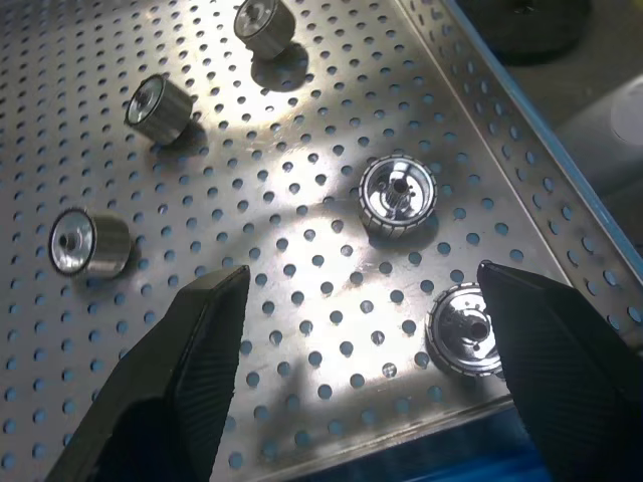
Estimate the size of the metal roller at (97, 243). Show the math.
Physical span ≈ 4.1 cm
Opposite edges: (49, 240), (130, 245)
Apparent span = √((130 - 49)² + (245 - 240)²) = 81 px
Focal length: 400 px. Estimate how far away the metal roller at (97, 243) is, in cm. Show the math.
Depth = focal length × physical span / apparent span = 400 × 4.1 / 81 = 20.2 cm
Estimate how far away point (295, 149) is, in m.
0.223
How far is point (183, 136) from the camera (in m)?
0.240
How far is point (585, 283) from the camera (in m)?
0.164
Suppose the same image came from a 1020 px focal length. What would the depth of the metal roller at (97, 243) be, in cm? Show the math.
Depth = focal length × physical span / apparent span = 1020 × 4.1 / 81 = 51.6 cm
